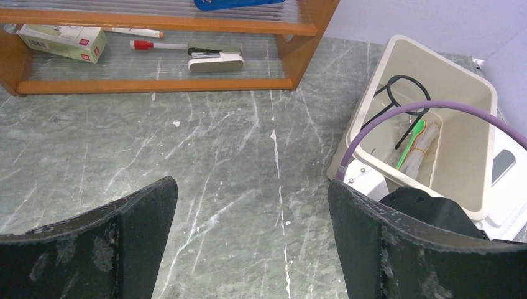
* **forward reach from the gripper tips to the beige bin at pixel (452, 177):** 167 mm
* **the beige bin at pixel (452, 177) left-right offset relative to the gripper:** Right 320 mm
